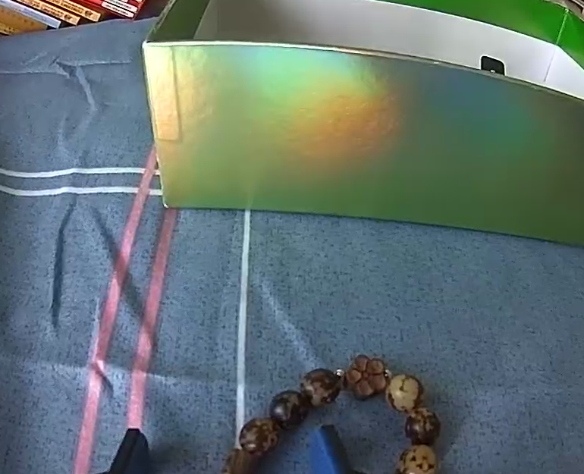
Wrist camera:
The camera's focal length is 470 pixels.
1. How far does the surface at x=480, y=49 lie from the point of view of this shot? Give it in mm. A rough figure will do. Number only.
320
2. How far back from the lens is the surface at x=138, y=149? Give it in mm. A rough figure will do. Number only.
211
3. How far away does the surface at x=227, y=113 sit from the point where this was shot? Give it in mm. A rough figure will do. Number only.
153
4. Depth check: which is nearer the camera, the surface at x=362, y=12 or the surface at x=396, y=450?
surface at x=396, y=450
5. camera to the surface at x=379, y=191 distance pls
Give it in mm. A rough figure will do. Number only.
178
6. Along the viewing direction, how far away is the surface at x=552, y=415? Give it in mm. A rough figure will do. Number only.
135
